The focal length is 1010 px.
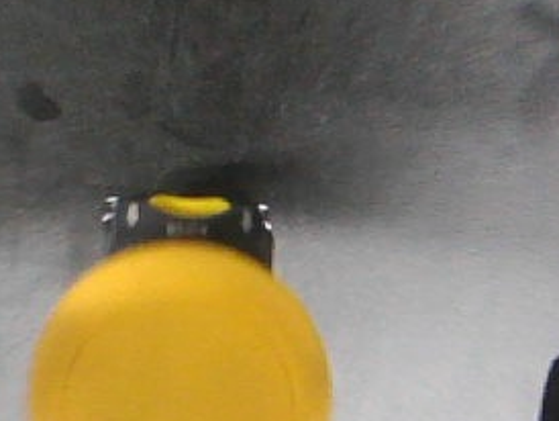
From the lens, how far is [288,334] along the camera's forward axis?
0.412 ft

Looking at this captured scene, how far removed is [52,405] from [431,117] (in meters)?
0.104

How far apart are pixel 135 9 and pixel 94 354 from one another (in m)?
0.089

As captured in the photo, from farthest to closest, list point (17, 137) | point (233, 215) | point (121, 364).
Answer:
point (17, 137) → point (233, 215) → point (121, 364)

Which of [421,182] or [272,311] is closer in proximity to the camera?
[272,311]

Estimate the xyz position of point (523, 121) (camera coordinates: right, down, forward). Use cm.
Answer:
(4.8, -1.8, 20.2)

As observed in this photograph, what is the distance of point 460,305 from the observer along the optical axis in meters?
0.206

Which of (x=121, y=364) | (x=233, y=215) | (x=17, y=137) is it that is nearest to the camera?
(x=121, y=364)

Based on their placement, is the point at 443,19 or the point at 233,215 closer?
the point at 233,215

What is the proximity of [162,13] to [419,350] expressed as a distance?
84mm

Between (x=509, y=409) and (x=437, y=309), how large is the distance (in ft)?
0.083

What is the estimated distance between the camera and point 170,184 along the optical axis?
0.645ft

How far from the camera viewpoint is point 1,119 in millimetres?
192

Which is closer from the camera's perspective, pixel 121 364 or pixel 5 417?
pixel 121 364

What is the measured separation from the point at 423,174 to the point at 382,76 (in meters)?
0.021

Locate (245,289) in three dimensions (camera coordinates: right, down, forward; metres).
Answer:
(-0.004, 0.010, 0.125)

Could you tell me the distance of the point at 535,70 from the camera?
7.93 inches

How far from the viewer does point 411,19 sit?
19.8cm

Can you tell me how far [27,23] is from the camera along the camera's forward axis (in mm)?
190

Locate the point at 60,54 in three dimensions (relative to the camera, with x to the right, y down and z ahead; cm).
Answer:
(-4.2, -3.0, 19.2)

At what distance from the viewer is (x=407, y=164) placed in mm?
201

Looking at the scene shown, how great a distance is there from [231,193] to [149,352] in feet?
0.254

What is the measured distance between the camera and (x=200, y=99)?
0.195 metres
